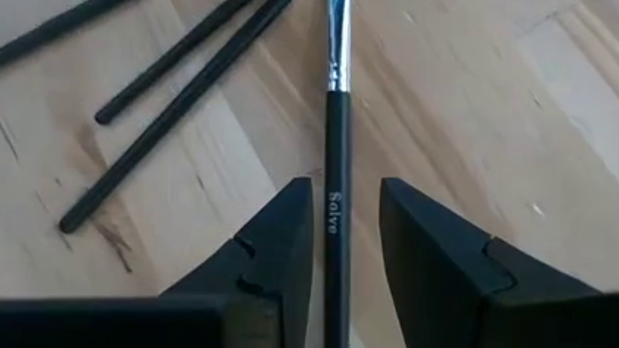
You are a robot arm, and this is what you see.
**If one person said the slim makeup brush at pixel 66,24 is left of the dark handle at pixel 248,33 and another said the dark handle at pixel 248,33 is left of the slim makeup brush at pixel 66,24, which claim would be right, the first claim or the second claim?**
the first claim

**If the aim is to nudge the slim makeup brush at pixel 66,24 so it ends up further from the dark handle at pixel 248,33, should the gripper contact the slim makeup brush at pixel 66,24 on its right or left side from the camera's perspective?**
right

